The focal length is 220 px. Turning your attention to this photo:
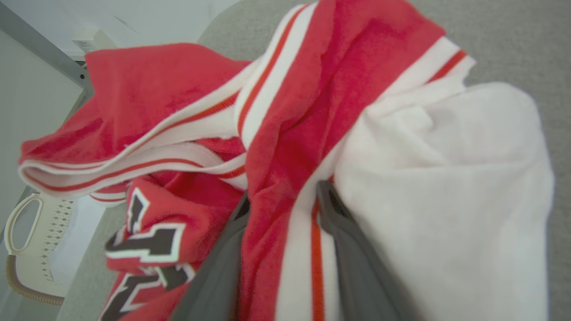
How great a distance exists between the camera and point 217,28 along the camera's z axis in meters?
0.17

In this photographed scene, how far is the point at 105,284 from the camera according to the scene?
116 mm

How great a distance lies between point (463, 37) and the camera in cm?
10.2

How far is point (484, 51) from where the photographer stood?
3.77 inches

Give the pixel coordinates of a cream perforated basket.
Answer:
(27, 241)

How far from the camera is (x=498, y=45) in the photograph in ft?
0.31

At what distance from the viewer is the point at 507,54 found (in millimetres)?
92

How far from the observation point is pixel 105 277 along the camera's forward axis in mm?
119

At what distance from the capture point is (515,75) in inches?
3.43
